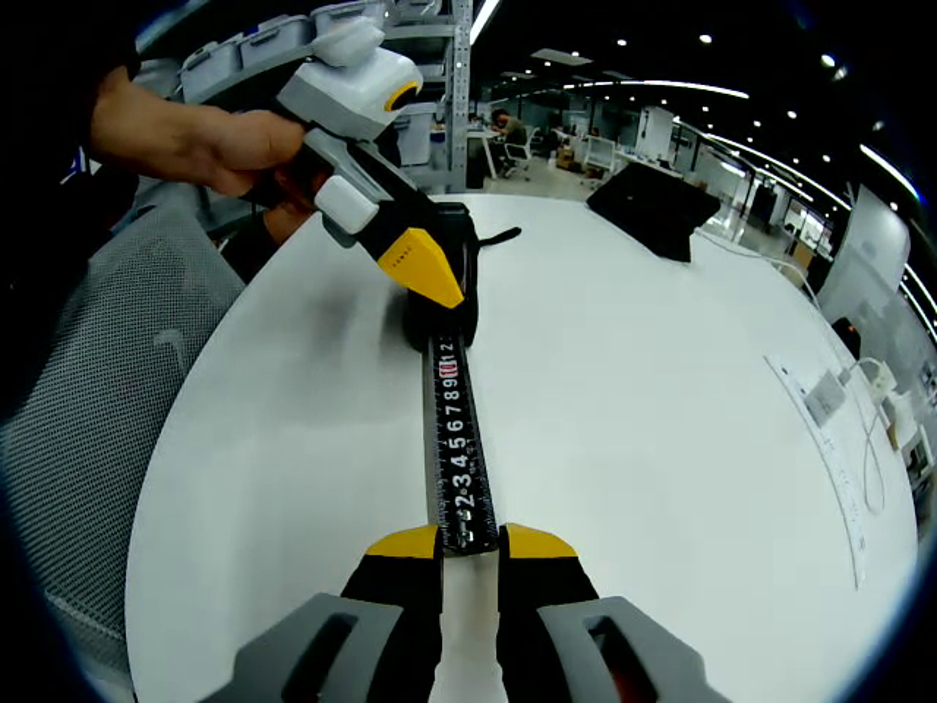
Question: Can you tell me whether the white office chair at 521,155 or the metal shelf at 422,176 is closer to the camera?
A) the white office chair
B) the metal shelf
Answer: B)

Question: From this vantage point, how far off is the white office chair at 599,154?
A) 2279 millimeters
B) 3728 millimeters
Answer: B)

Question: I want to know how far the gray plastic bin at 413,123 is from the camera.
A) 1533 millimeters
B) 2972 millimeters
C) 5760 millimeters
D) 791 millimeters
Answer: D)

